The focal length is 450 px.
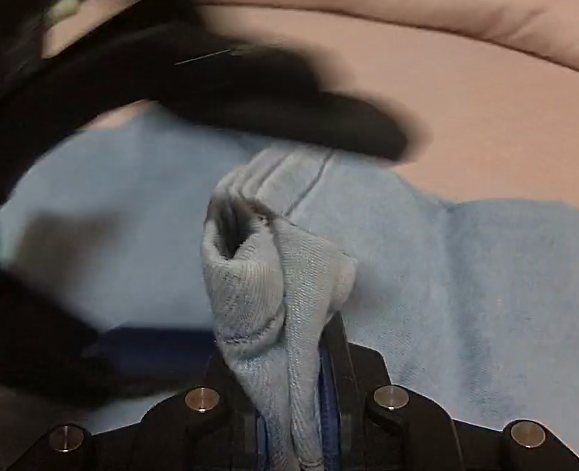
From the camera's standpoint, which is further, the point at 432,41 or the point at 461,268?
the point at 432,41

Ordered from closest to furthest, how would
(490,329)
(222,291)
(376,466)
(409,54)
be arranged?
(376,466), (222,291), (490,329), (409,54)

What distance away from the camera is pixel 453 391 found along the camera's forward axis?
0.460 feet

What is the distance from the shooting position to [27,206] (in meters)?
0.195

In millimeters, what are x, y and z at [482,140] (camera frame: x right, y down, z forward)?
(133, -64, 284)

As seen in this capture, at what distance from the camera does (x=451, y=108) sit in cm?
31.4

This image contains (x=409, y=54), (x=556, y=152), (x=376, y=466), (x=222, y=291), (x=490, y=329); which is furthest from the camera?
(x=409, y=54)

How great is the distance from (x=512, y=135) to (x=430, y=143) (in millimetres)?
72

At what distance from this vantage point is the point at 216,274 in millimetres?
101

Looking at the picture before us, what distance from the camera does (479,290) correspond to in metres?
0.165

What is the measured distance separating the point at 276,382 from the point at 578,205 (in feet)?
0.769

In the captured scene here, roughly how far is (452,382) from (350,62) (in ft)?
0.991

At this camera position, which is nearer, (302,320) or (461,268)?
(302,320)

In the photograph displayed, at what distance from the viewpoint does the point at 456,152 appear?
0.271 m

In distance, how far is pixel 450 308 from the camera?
16.0 cm

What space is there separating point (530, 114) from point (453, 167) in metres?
0.125

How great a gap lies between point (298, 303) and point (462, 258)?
99mm

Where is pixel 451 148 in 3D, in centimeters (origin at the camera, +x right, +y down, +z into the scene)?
(10.6, -5.5, 27.5)

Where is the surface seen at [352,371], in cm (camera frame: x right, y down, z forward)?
(1.3, 2.9, 9.2)

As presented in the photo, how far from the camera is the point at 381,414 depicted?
0.078 m

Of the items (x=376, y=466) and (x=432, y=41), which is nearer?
(x=376, y=466)

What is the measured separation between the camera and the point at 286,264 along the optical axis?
4.49 inches
